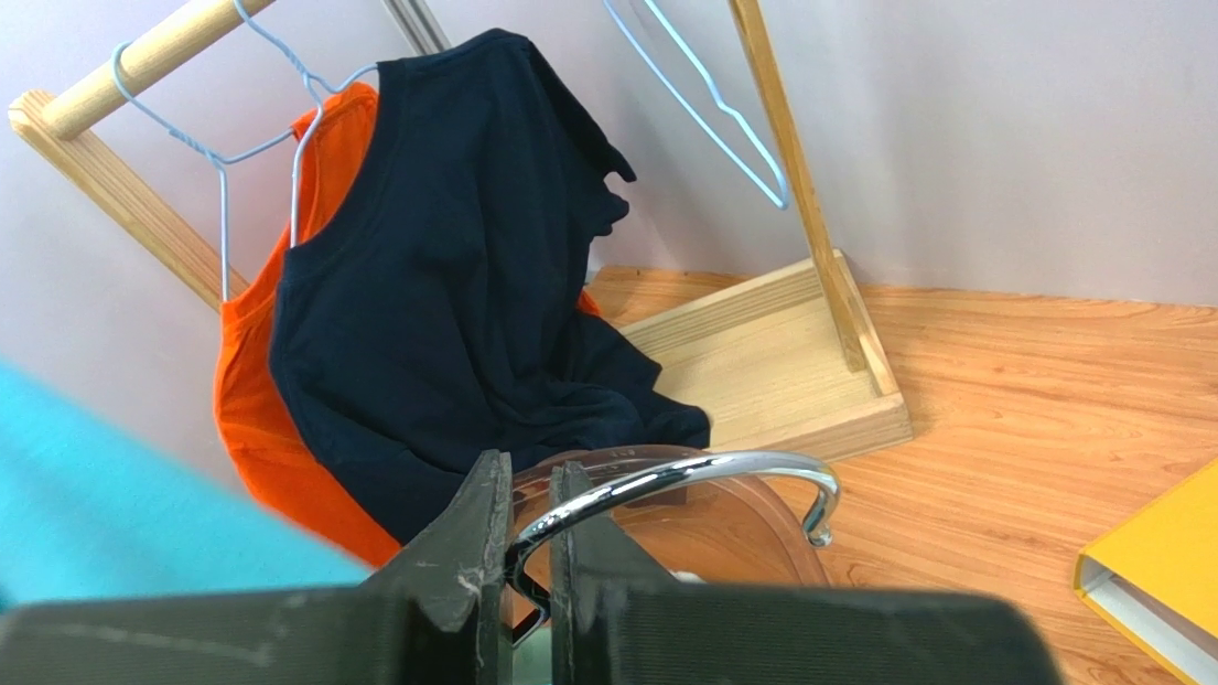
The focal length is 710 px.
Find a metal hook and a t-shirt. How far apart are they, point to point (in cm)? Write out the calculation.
Metal hook: pixel (570, 514), depth ≈ 10.7 cm
T-shirt: pixel (442, 360), depth ≈ 65.0 cm
Gap in the image plane ≈ 10.5 cm
Depth gap = 65.0 − 10.7 = 54.3 cm
Distance = √(gap in the image plane² + depth gap²) = √(10.5² + 54.3²) = 55.3 cm
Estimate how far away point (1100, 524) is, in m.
0.531
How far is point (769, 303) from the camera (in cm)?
82.3
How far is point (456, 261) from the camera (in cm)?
64.5
